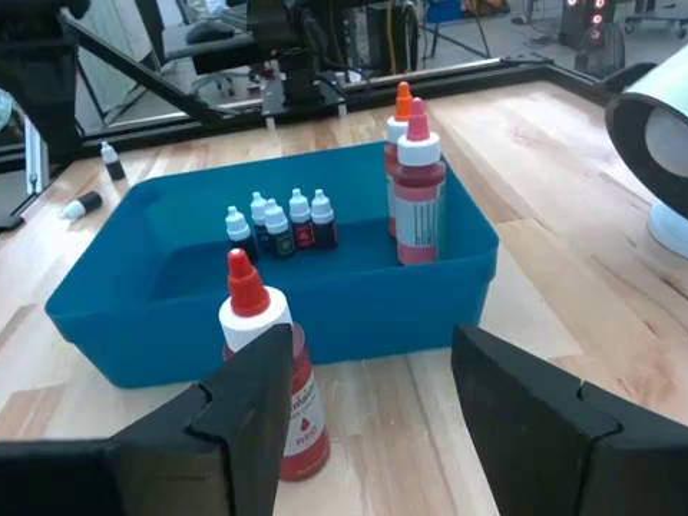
How far away does point (297, 179) sit from the point where this was shot?
a: 0.392 metres
b: 0.225 metres
=> a
Estimate the camera's range to point (548, 351).
a: 0.273 metres
b: 0.553 metres
=> a
From where this photo was taken, how far away is point (336, 109)?
a: 0.705 metres
b: 1.087 metres
=> a
Can you measure point (575, 251) to point (336, 109)?
a: 0.457 metres
b: 0.948 metres
=> a
